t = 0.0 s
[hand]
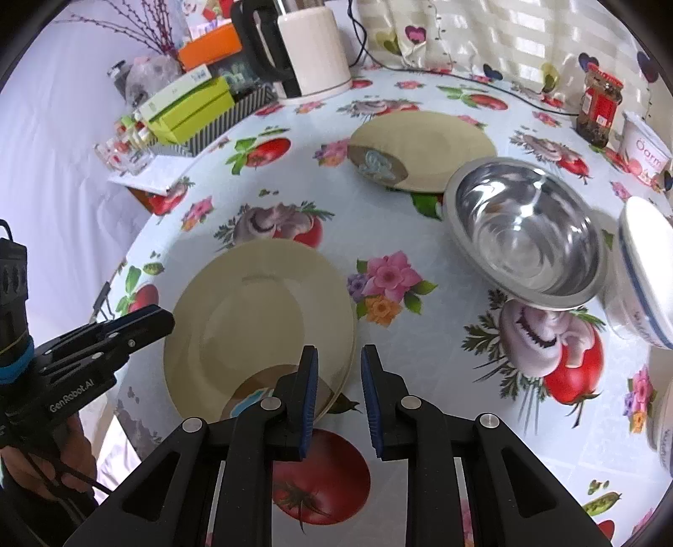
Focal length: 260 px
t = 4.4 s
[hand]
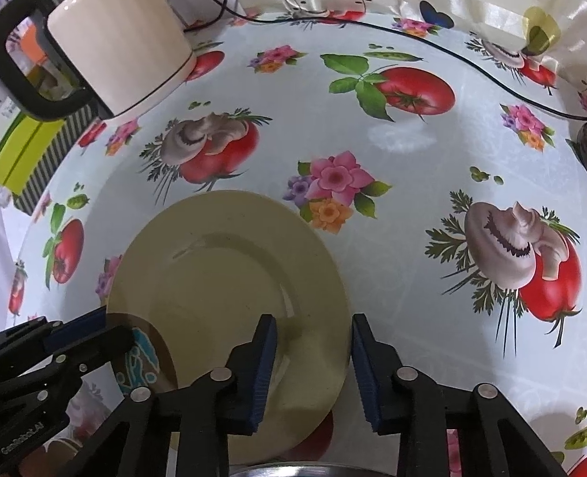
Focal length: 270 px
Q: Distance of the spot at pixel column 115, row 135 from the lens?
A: 24.8cm or so.
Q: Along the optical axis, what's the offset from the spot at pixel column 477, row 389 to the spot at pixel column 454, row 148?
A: The spot at pixel column 454, row 148 is farther by 9.5cm.
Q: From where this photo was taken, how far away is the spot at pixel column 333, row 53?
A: It's 21.8cm away.
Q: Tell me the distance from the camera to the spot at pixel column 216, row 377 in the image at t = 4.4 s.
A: 7.3cm from the camera.
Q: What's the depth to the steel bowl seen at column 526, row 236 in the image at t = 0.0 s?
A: That's 16.3cm.
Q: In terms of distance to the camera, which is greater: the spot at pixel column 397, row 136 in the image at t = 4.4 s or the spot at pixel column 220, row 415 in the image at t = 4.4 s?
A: It's the spot at pixel column 397, row 136 in the image at t = 4.4 s.
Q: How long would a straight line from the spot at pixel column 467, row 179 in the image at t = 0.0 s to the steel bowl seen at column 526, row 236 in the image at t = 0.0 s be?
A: My estimate is 6.9cm.
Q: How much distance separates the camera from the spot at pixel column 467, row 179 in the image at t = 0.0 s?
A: Maybe 15.6cm.
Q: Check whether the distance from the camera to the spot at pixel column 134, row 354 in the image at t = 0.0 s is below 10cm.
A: No.
